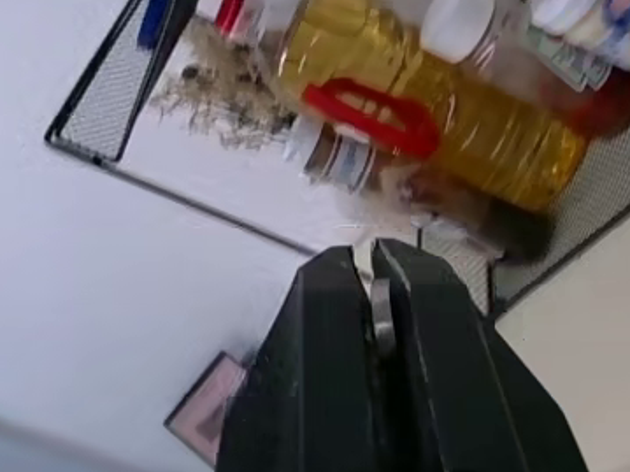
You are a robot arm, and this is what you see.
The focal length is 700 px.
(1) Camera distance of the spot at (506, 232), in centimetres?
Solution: 47.5 centimetres
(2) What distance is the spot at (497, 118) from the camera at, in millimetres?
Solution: 470 millimetres
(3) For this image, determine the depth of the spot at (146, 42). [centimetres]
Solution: 41.8 centimetres
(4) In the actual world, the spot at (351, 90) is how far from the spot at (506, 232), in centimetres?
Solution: 14.2 centimetres
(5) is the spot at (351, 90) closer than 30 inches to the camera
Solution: yep
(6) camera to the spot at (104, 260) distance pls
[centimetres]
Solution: 94.9 centimetres
